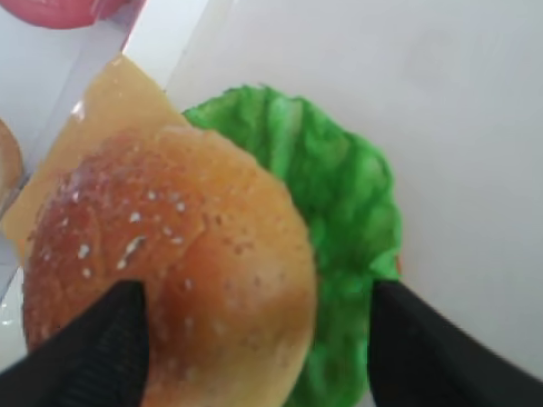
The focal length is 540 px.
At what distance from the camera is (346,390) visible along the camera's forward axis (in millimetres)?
153

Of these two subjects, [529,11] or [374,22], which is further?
[374,22]

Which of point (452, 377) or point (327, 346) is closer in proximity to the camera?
point (452, 377)

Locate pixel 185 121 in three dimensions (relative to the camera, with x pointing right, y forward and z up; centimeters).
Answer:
(-2.8, 17.4, 2.6)

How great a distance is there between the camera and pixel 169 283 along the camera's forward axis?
121 mm

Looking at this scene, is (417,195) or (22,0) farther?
(22,0)

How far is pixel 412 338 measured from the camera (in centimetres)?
9.5

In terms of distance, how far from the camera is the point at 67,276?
13.3cm

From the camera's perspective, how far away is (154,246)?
12.4 centimetres

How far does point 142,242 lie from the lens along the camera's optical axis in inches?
4.92

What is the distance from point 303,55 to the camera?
8.03 inches

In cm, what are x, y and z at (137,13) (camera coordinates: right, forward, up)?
(-5.8, 23.5, 8.2)

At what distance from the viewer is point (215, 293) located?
0.120m

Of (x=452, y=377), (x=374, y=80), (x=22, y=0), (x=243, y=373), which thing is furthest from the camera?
(x=22, y=0)

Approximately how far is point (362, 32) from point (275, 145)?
52 millimetres

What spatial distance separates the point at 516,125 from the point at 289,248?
78 millimetres

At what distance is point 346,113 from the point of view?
19.0 cm

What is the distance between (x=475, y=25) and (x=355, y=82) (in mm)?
41

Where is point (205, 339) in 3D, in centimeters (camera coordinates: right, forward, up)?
(-1.5, 11.9, -3.0)

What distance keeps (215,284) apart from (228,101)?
9.0 cm

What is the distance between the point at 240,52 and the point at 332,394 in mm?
137

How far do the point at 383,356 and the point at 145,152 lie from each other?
0.076 meters

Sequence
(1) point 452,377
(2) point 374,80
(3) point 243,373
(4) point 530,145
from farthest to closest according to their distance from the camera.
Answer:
(2) point 374,80 > (4) point 530,145 > (3) point 243,373 > (1) point 452,377
